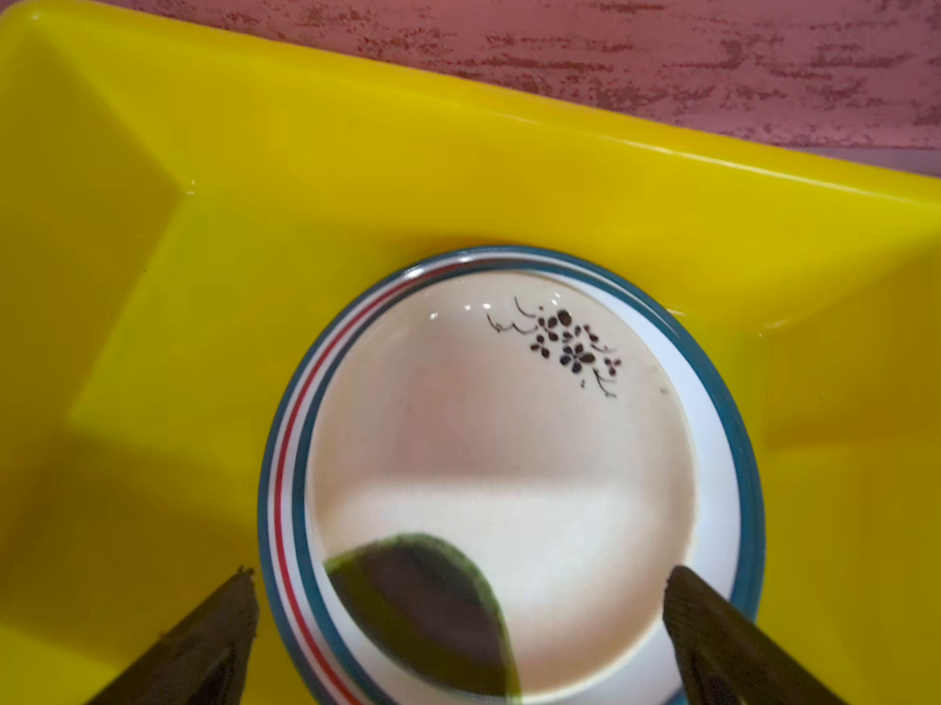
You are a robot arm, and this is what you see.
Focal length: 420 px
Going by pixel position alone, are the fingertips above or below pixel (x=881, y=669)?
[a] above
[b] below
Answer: [a] above
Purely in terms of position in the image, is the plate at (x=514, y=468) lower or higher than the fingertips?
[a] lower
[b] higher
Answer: [b] higher
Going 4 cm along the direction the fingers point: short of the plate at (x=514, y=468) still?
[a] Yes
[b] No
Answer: [a] Yes
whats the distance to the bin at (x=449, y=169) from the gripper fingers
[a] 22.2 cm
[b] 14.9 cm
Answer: [b] 14.9 cm
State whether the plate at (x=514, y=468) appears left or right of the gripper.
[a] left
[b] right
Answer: [b] right
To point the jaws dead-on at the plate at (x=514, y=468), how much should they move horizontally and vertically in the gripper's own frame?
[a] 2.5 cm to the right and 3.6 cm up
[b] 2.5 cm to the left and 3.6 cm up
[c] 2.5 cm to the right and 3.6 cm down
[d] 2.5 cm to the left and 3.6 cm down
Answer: [c] 2.5 cm to the right and 3.6 cm down
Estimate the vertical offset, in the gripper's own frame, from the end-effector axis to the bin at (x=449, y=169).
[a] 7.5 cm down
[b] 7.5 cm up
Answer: [b] 7.5 cm up
